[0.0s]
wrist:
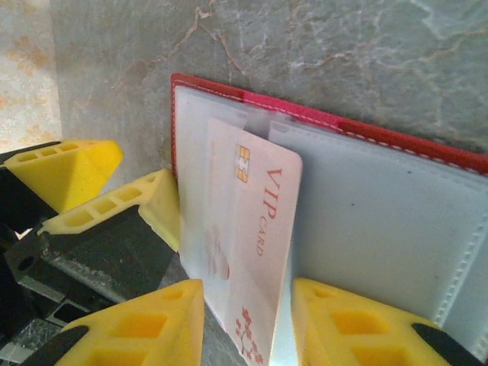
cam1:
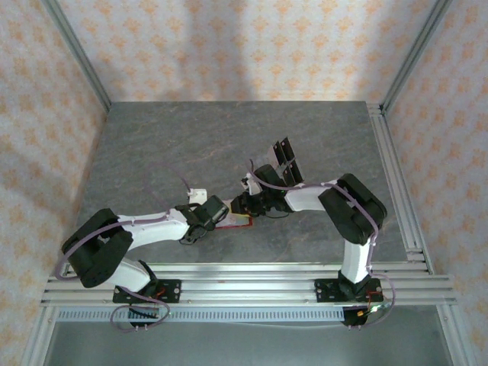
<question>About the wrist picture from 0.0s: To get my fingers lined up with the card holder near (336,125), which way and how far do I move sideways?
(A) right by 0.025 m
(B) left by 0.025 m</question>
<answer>(A)</answer>
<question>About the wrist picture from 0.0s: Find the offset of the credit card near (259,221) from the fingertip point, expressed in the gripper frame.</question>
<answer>Right by 0.004 m, up by 0.015 m, forward by 0.017 m.</answer>
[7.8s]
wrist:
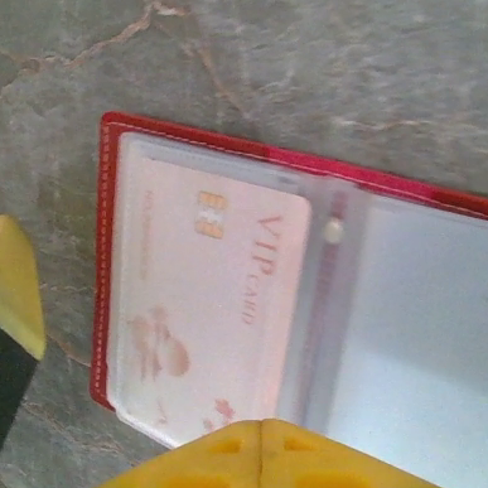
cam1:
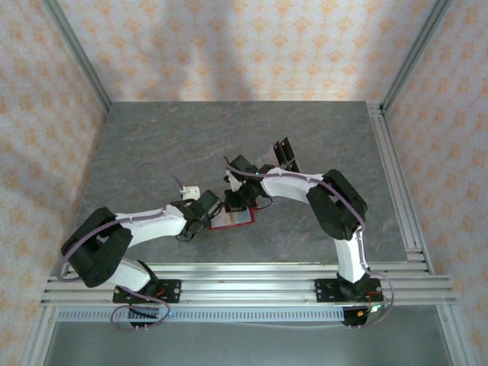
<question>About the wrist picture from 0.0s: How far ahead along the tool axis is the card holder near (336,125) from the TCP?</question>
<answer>0.013 m.</answer>
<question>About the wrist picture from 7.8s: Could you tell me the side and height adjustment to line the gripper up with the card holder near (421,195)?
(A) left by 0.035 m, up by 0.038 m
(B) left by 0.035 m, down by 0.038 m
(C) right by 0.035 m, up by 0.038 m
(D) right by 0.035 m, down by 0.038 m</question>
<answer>(C)</answer>
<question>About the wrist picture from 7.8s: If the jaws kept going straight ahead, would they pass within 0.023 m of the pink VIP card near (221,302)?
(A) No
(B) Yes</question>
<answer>(B)</answer>
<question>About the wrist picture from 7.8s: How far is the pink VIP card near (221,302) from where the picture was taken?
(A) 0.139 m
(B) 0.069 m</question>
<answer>(A)</answer>
